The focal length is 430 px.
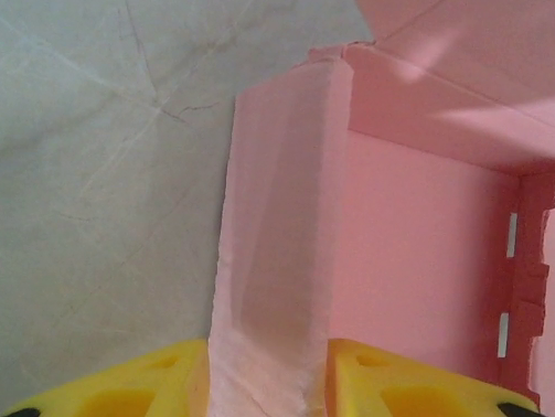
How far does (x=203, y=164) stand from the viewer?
0.108 metres

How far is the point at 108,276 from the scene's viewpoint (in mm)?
97

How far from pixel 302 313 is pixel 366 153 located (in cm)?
7.4

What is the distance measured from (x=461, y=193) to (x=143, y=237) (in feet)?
0.401

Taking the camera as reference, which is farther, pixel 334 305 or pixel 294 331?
pixel 334 305

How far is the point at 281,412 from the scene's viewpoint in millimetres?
85

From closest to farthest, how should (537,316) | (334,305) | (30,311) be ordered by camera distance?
(30,311) < (334,305) < (537,316)

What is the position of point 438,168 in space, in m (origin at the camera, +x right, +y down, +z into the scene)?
(0.058, -0.015, 0.159)

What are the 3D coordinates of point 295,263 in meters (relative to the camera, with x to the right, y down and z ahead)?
(0.003, 0.010, 0.082)

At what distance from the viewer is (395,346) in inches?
6.10

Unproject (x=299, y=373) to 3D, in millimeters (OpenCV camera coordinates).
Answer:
(4, 30, 80)

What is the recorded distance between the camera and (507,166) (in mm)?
169

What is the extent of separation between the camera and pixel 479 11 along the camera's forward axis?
7.2 centimetres

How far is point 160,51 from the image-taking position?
0.099m

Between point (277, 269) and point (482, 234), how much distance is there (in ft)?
0.398

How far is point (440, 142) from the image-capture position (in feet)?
0.468

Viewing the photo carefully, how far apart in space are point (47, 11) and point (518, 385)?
191 mm

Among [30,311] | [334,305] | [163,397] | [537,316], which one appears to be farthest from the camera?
[537,316]

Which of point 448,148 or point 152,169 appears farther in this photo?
point 448,148

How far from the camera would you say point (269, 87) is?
9.4 centimetres

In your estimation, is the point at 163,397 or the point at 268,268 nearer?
the point at 163,397

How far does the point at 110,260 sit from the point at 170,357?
0.029 meters

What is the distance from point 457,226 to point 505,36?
100 millimetres
